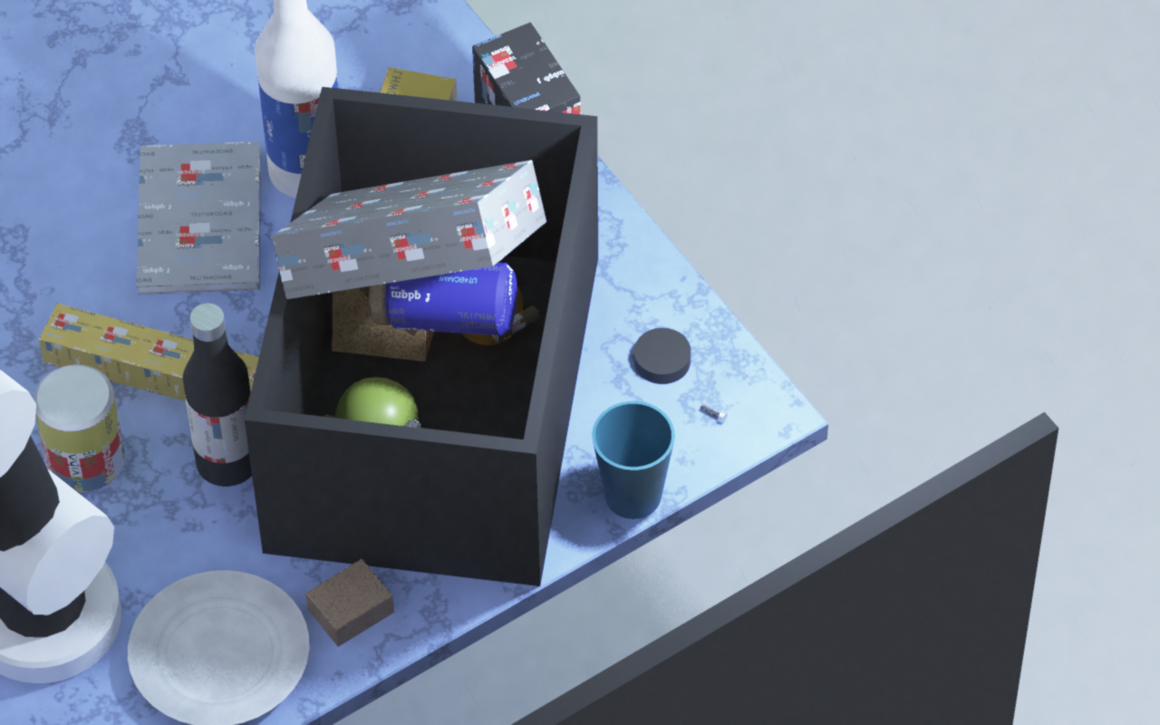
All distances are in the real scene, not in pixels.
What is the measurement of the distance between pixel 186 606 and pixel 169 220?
44.1cm

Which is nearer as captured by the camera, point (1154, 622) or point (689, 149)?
point (1154, 622)

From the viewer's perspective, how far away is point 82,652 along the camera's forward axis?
368.5 centimetres

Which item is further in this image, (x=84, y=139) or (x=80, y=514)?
(x=84, y=139)

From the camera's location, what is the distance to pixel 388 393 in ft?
12.406

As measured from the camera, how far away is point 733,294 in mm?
4931

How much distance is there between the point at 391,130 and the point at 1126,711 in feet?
4.120

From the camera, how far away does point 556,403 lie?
12.191 ft

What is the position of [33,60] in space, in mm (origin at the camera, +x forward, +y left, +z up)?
(4121, 551, 305)

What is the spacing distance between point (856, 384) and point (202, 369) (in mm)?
1342

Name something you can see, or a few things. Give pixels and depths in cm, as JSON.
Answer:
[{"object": "box", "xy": [409, 229], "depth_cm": 359.9}, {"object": "bottle", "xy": [217, 401], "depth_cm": 371.0}]

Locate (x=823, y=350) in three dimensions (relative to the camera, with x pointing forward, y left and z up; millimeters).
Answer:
(4883, -291, 15)

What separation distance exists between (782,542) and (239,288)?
0.998m

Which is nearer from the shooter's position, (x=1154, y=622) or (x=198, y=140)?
(x=198, y=140)

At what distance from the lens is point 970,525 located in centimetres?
347.6

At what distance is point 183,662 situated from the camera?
3.710 metres

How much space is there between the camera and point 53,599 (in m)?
3.604

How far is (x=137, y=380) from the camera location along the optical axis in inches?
152.60
